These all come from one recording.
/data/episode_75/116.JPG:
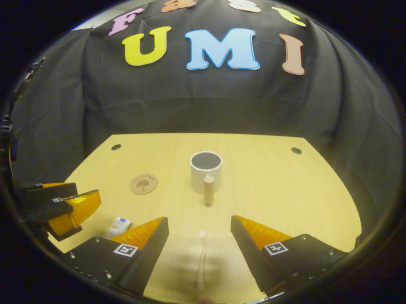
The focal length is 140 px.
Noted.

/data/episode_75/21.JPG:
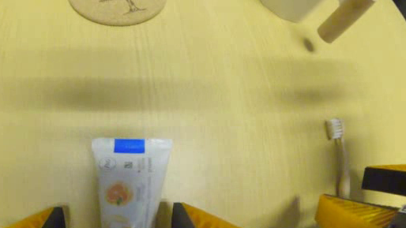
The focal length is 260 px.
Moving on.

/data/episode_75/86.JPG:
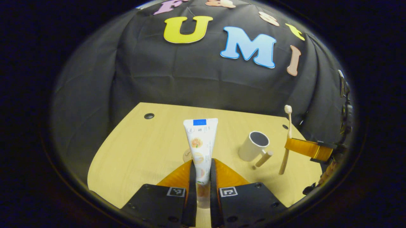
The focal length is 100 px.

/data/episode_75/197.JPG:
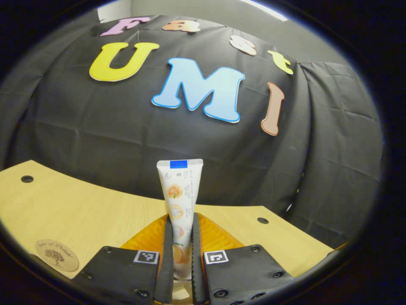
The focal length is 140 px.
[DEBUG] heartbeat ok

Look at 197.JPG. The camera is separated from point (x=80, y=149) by 41.1 cm.
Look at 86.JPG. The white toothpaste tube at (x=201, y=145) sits 10.8 cm from the camera.
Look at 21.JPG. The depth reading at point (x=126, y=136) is 16.0 cm.
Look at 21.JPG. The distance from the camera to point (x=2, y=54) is 14.2 cm.
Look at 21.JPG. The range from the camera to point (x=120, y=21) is 18.4 cm.
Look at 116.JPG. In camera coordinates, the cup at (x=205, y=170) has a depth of 29.2 cm.
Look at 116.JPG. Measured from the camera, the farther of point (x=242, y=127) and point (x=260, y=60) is point (x=242, y=127).
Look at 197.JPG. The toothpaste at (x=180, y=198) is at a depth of 10.1 cm.
